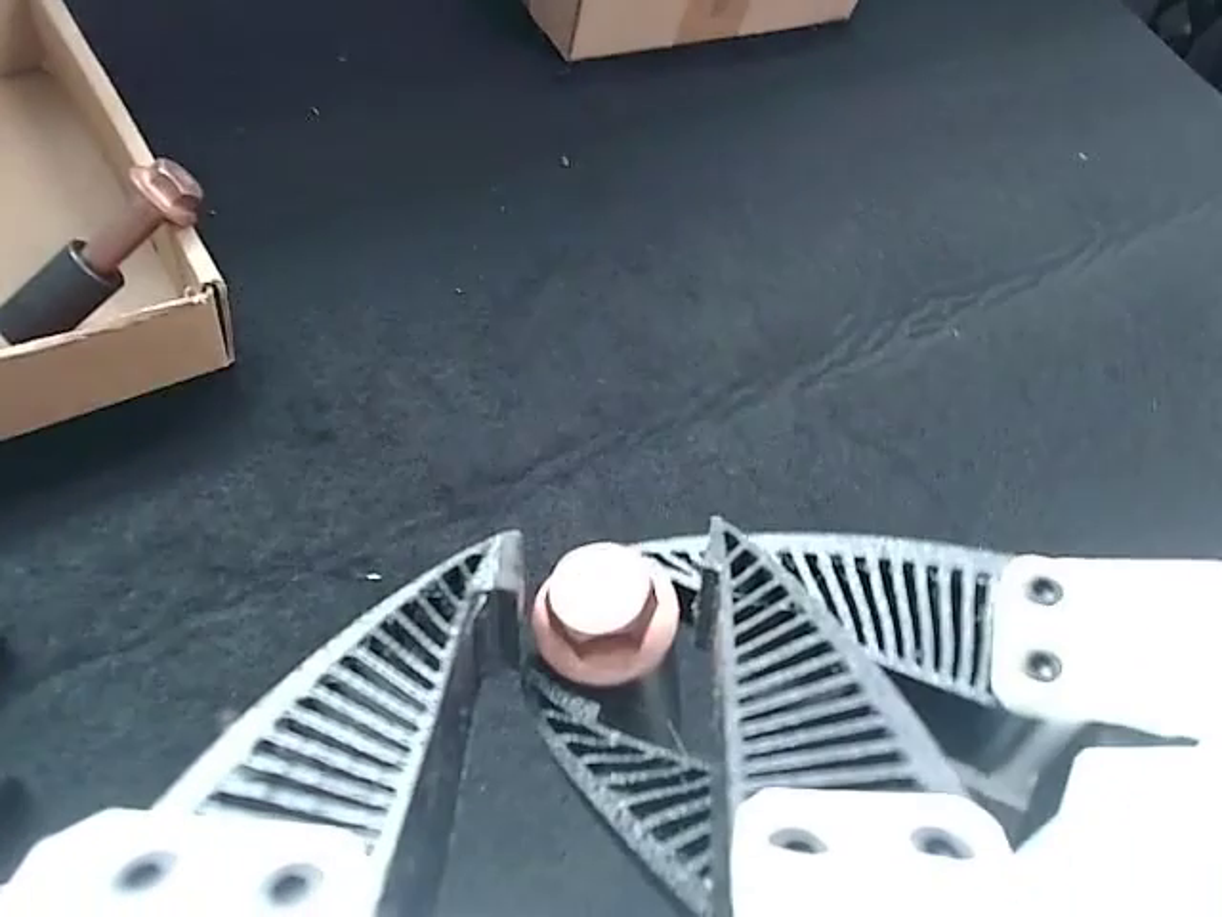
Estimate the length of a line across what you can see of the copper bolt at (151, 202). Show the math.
Real size ≈ 3.4 cm
Edges: (85, 245), (191, 178)
Apparent size = √((191 - 85)² + (245 - 178)²) = 125 px
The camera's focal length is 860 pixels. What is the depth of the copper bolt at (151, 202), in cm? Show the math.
Distance from the camera = focal length × real size / apparent size = 860 × 3.4 / 125 = 23.4 cm
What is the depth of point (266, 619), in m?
0.221
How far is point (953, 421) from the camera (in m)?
0.288
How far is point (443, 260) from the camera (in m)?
0.274
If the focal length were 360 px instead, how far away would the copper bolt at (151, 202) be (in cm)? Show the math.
Distance from the camera = focal length × real size / apparent size = 360 × 3.4 / 125 = 9.8 cm
